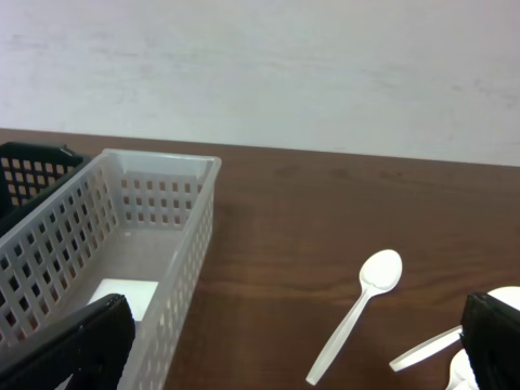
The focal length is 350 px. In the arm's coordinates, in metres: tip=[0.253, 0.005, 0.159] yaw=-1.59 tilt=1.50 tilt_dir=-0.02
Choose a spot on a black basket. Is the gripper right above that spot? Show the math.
Black basket: pixel (3, 178)
Going straight down, the gripper lands: below the image
Offset right in the image ≈ -0.291 m
Offset up in the image ≈ 0.251 m
Image right, in the arm's axes = (cos(yaw), sin(yaw)) = (cos(-1.59), sin(-1.59)) = (-0.019, -1.000)
Image up, in the arm's axes = (-sin(yaw), cos(yaw)) = (1.000, -0.019)
Move = offset right * image right + offset up * image up = -0.291 * (-0.019, -1.000) + 0.251 * (1.000, -0.019) = (0.257, 0.286) m
Target = tip + move = (0.253, 0.005) + (0.257, 0.286) = (0.510, 0.291) m
Distance to move = sqrt(0.257^2 + 0.286^2) = 0.385 m
Lined up (within 0.02 m)? 0.385 >= 0.02, so no
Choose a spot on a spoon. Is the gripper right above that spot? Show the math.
Spoon: pixel (381, 270)
Going straight down, the gripper lands: below the image
Offset right in the image ≈ 0.100 m
Offset up in the image ≈ 0.209 m
Image right, in the arm's axes = (cos(yaw), sin(yaw)) = (cos(-1.59), sin(-1.59)) = (-0.019, -1.000)
Image up, in the arm's axes = (-sin(yaw), cos(yaw)) = (1.000, -0.019)
Move = offset right * image right + offset up * image up = 0.100 * (-0.019, -1.000) + 0.209 * (1.000, -0.019) = (0.207, -0.104) m
Target = tip + move = (0.253, 0.005) + (0.207, -0.104) = (0.460, -0.099) m
Distance to move = sqrt(0.207^2 + (-0.104)^2) = 0.232 m
Lined up (within 0.02 m)? 0.232 >= 0.02, so no
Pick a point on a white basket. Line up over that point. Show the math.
White basket: pixel (121, 225)
Going straight down, the gripper lands: below the image
Offset right in the image ≈ -0.182 m
Offset up in the image ≈ 0.259 m
Image right, in the arm's axes = (cos(yaw), sin(yaw)) = (cos(-1.59), sin(-1.59)) = (-0.019, -1.000)
Image up, in the arm's axes = (-sin(yaw), cos(yaw)) = (1.000, -0.019)
Move = offset right * image right + offset up * image up = -0.182 * (-0.019, -1.000) + 0.259 * (1.000, -0.019) = (0.262, 0.177) m
Target = tip + move = (0.253, 0.005) + (0.262, 0.177) = (0.515, 0.182) m
Distance to move = sqrt(0.262^2 + 0.177^2) = 0.316 m
Lined up before moving (within 0.02 m)? 0.316 >= 0.02, so no
